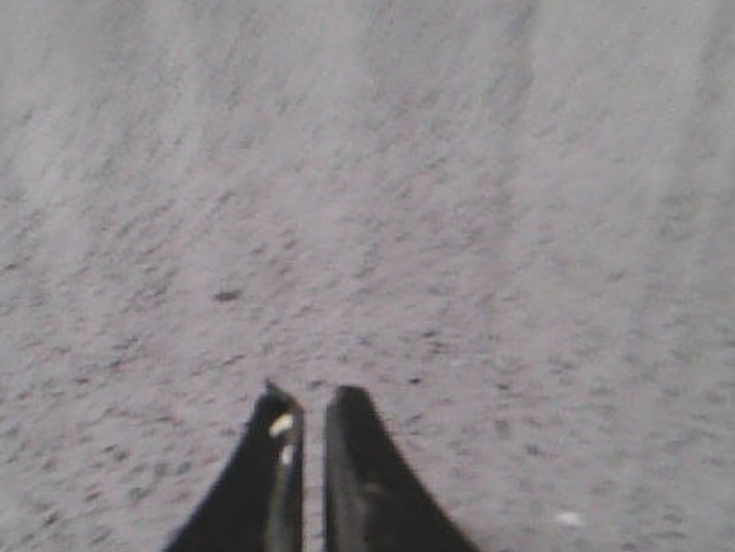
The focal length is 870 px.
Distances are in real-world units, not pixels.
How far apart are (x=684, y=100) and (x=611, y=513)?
15.5 centimetres

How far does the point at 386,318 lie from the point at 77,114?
131mm

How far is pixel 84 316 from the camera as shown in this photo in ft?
0.643

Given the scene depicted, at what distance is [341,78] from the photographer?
28.3 cm

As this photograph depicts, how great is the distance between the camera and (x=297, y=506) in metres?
0.107

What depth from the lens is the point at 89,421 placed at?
0.173 m

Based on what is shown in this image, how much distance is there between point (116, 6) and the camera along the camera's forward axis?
32.8cm

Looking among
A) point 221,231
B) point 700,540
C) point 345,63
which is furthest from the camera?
point 345,63

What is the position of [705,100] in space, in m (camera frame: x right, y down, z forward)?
(0.102, -0.054, 0.270)

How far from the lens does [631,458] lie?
169mm

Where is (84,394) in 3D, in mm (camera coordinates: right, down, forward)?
(-59, 25, 178)

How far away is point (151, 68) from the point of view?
0.946 feet

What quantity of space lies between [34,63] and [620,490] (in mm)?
233

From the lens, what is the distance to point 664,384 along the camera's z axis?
18.3 cm

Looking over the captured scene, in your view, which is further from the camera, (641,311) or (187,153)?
(187,153)

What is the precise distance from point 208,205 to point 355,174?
0.042 metres

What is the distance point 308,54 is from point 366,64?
2.2 cm

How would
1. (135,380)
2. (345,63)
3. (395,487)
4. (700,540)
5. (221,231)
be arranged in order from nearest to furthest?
(395,487), (700,540), (135,380), (221,231), (345,63)

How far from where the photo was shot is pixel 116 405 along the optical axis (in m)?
0.176

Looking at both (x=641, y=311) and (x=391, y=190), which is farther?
(x=391, y=190)

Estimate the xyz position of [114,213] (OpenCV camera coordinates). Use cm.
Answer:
(-6.7, -1.6, 22.5)

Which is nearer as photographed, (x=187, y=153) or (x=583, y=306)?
(x=583, y=306)

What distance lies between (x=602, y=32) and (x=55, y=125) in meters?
0.188
